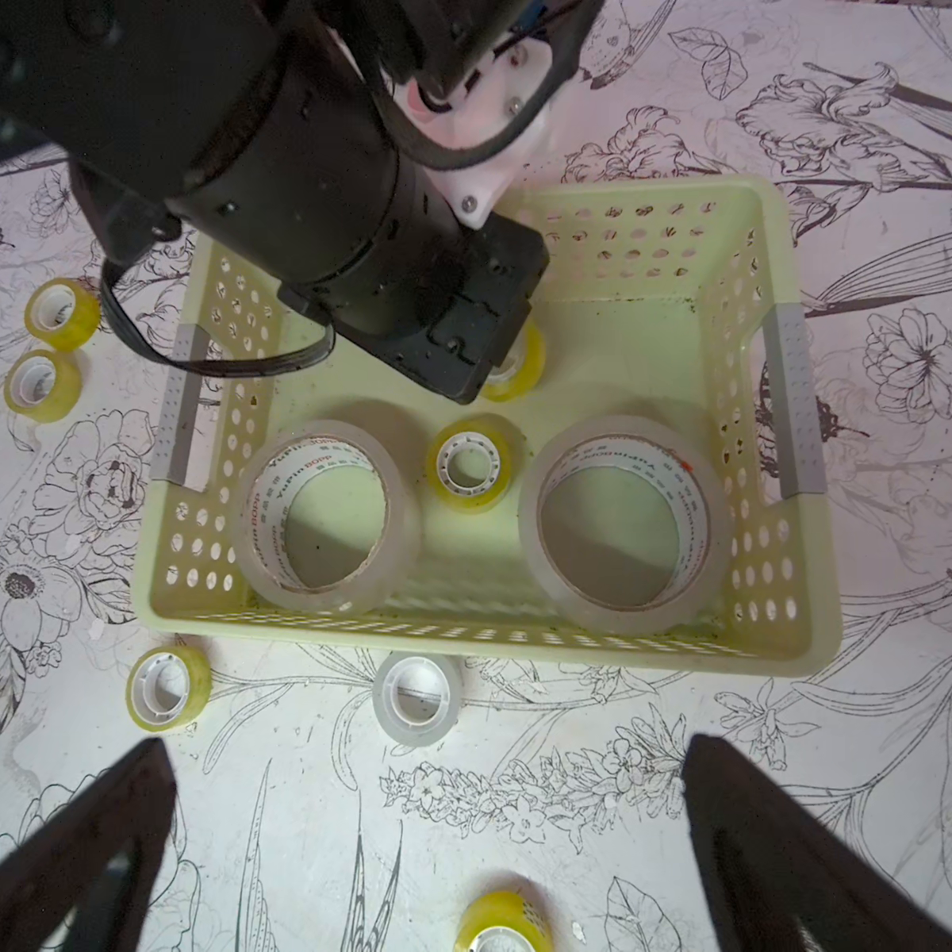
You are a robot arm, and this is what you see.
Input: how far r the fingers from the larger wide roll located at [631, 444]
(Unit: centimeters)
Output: I'd put it at 21.5 centimeters.
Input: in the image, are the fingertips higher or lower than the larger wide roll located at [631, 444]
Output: In the image, the fingertips appear lower than the larger wide roll located at [631, 444].
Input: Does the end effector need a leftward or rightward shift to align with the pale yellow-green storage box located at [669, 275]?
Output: From what I can see, right.
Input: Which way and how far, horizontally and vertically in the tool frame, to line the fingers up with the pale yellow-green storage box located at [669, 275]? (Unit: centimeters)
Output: To line the gripper up with the pale yellow-green storage box located at [669, 275] in its own frame, it should move 13.8 centimeters to the right and 4.1 centimeters up.
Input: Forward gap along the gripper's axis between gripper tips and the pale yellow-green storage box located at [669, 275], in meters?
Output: The pale yellow-green storage box located at [669, 275] is 0.268 meters ahead.
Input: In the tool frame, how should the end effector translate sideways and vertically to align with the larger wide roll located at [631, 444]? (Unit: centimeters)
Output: To line the gripper up with the larger wide roll located at [631, 444] in its own frame, it should move 10.1 centimeters to the right and 2.5 centimeters down.
